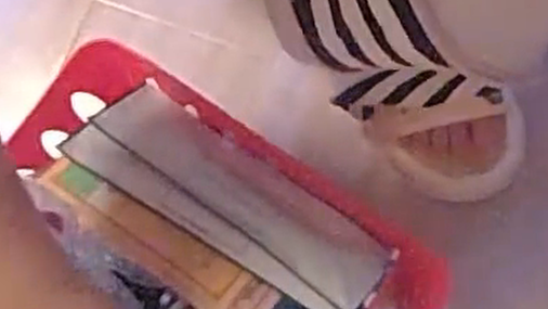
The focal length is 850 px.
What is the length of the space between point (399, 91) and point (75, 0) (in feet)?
1.185

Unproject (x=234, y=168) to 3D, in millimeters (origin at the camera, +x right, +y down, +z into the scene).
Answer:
(-27, 10, 601)

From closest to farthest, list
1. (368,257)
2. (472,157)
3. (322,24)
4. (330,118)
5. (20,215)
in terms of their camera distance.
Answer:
(322,24)
(20,215)
(368,257)
(472,157)
(330,118)

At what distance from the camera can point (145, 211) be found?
597 millimetres

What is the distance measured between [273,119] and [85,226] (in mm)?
196

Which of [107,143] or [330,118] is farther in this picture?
[330,118]

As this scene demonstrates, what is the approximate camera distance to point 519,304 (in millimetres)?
662

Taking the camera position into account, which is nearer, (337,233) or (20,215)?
(20,215)

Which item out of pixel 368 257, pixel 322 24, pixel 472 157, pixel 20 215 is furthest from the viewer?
pixel 472 157

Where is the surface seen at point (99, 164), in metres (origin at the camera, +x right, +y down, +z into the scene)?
(-0.119, 0.006, 0.601)

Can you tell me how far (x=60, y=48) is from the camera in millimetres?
789

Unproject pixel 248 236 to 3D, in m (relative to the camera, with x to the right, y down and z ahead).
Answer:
(-0.016, 0.055, 0.574)

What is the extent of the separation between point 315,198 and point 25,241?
0.207 metres

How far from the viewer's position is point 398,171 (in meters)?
0.680

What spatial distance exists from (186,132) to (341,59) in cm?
25.1

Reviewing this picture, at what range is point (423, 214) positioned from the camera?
2.192 ft

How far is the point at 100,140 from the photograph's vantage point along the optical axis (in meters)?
0.611

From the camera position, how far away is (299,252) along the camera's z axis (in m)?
0.570

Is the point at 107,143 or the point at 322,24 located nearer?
the point at 322,24

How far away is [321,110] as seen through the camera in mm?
716

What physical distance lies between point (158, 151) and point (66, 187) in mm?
66

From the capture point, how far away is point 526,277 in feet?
2.190

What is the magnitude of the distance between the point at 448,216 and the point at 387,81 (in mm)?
152
